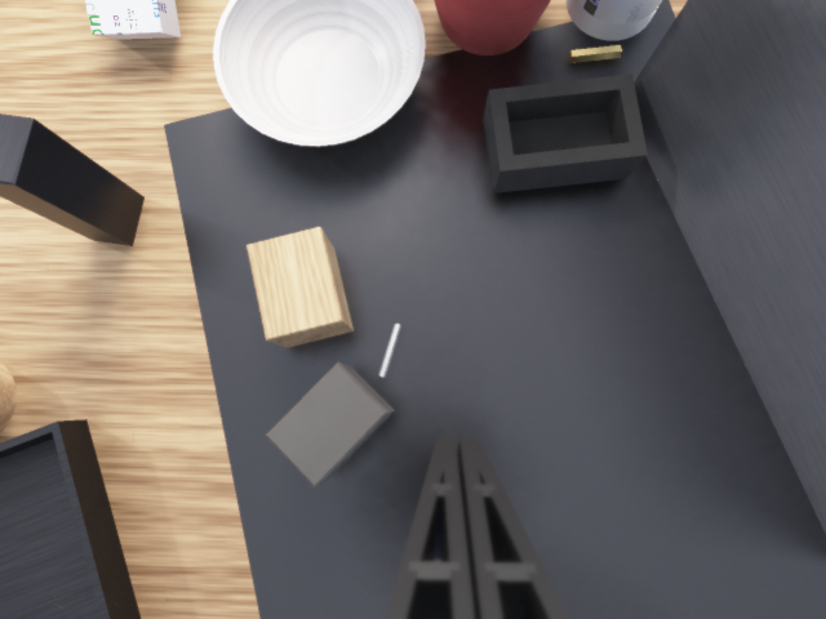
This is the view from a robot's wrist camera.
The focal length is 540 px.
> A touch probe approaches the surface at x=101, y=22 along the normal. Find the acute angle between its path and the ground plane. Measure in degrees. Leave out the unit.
59
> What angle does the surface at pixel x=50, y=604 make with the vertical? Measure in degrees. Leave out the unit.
90
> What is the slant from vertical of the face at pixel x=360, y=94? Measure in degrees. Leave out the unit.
90
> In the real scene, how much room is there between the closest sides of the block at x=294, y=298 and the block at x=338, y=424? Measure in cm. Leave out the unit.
1.9
